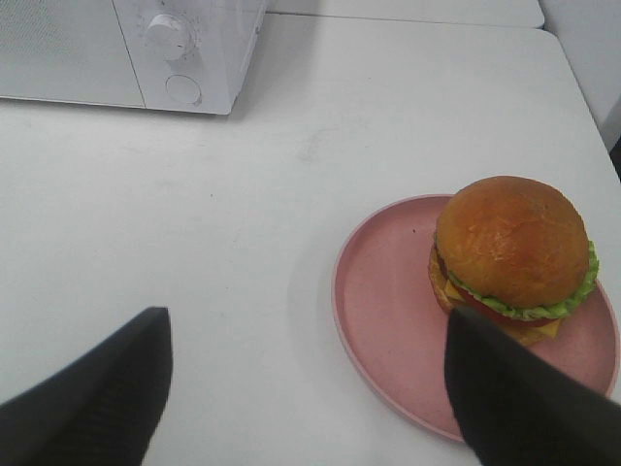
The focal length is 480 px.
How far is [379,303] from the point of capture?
0.380 m

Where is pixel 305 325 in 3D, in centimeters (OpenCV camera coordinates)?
(-0.4, 8.6, 37.5)

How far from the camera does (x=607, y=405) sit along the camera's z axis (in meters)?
0.078

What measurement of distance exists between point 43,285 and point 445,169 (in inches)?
14.92

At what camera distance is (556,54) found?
0.627 metres

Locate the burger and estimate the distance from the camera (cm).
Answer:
[513, 254], 30.5 cm

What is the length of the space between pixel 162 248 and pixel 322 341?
0.535 feet

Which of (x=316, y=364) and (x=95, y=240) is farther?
(x=95, y=240)

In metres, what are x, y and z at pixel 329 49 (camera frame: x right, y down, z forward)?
(0.024, -0.212, 0.628)

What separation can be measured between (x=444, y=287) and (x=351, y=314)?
0.240ft

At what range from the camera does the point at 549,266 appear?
30.2 cm

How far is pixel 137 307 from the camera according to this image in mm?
385

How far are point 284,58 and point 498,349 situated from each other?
0.568m

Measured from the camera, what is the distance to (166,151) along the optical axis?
0.502 meters

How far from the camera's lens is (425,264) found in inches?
15.86

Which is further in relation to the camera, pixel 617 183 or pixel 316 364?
pixel 617 183

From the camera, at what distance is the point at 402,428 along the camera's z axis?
1.070 ft

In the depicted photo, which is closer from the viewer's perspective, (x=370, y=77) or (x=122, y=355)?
(x=122, y=355)

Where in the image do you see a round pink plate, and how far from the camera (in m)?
(388,311), 0.376 m
